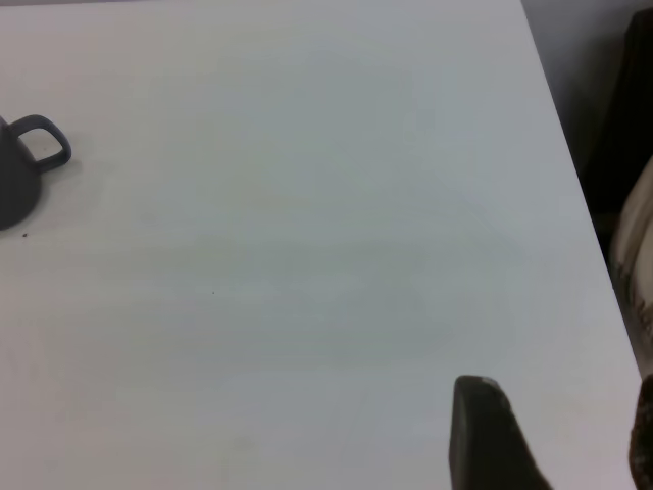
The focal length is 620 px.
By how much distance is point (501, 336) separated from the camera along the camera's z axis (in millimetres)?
500

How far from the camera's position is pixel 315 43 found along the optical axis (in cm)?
68.0

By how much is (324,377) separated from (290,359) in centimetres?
3.1

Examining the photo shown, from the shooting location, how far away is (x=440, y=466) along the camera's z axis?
450mm

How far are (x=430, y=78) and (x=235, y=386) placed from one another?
14.84 inches

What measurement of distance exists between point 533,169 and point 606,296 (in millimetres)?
138

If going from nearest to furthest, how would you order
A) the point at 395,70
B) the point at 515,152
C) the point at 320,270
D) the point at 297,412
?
the point at 297,412 → the point at 320,270 → the point at 515,152 → the point at 395,70

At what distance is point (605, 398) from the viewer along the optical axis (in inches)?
18.61

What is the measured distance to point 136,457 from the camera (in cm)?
45.7

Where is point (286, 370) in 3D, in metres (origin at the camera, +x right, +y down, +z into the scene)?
(-0.027, 0.094, 0.489)

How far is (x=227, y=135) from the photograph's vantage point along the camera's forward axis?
61.6cm

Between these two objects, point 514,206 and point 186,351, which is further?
point 514,206

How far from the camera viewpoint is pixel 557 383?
0.480 meters

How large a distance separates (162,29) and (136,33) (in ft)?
0.096

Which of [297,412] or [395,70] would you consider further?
[395,70]

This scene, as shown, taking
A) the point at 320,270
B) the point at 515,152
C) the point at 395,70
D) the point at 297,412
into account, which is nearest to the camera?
the point at 297,412

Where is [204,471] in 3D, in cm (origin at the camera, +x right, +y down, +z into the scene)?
(-8.4, 15.9, 45.1)

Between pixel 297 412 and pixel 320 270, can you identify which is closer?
pixel 297 412

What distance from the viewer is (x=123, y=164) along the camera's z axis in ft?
1.963

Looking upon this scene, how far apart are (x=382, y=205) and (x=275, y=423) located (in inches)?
8.58

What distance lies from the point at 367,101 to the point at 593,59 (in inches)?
19.38

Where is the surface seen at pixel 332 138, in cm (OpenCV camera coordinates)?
(1.1, -11.0, 61.1)

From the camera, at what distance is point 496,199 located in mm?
569
